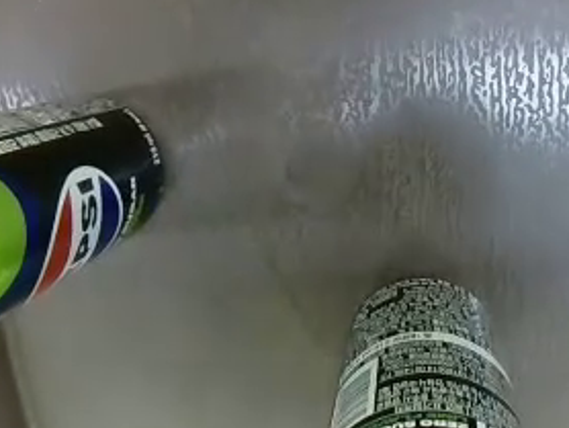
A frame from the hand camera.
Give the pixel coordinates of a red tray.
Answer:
I can't find the red tray in this picture.
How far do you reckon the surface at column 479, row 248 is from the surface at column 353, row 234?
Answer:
That's roughly 44 mm.
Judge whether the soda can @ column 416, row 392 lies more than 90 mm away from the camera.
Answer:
yes
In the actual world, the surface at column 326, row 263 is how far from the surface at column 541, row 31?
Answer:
They're about 107 mm apart.
